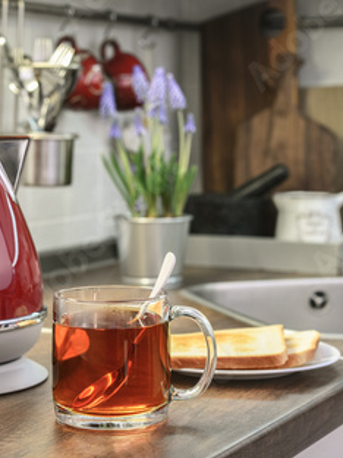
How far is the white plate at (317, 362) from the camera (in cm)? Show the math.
Edges: (183, 375), (336, 347)
Real size ≈ 15.1 cm
Size in pixels = √((336 − 183)² + (375 − 347)²) = 156 px
Focal length ≈ 1040 px
Distance from the camera = focal length × real size / size in pixels = 1040 × 15.1 / 156 = 100.7 cm
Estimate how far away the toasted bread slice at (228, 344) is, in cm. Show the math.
Edges: (169, 354), (285, 345)
Real size ≈ 11.5 cm
Size in pixels = √((285 − 169)² + (354 − 345)²) = 116 px
Distance from the camera = focal length × real size / size in pixels = 1040 × 11.5 / 116 = 103.1 cm
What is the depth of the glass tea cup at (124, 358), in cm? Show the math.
Edges: (52, 357), (216, 357)
Real size ≈ 13.6 cm
Size in pixels = 216 − 52 = 164 px
Distance from the camera = focal length × real size / size in pixels = 1040 × 13.6 / 164 = 86.2 cm
